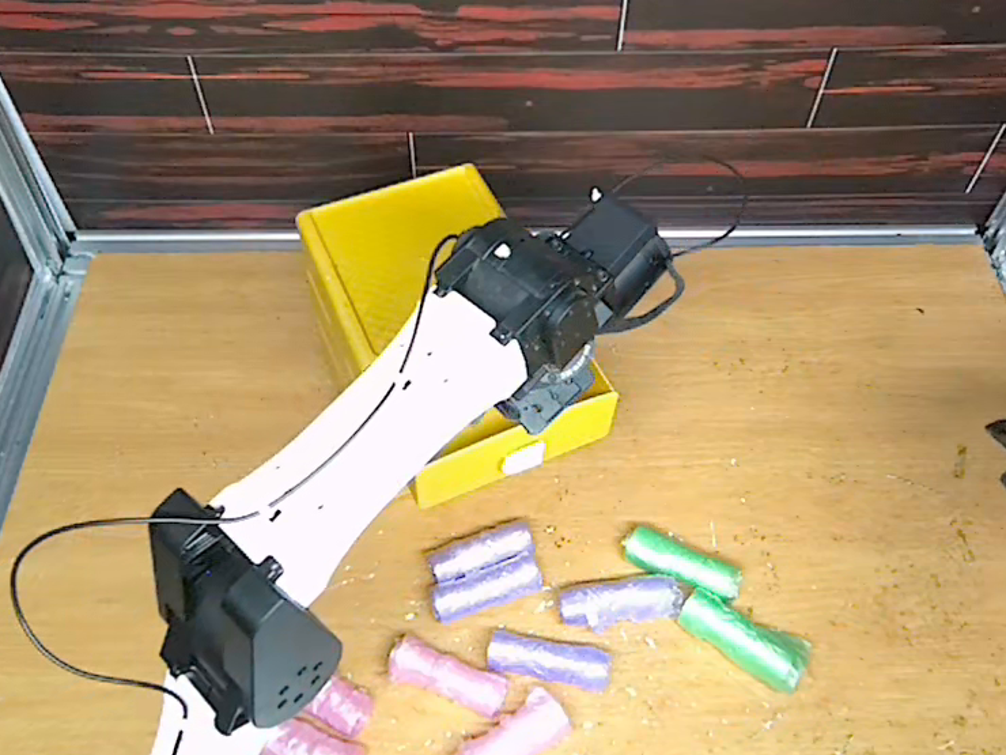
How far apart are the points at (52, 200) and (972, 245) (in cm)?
113.9
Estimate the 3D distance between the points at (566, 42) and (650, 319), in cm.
46.8
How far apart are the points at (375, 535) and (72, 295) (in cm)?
50.9
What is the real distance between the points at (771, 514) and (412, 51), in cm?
60.1
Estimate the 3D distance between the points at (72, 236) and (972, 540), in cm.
109.4
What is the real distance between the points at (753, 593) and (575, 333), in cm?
49.1
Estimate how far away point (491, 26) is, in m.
1.017
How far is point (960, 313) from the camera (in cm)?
116.3
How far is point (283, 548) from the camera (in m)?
0.499
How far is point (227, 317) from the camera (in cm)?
116.1
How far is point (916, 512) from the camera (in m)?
1.000
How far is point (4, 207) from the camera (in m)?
1.176
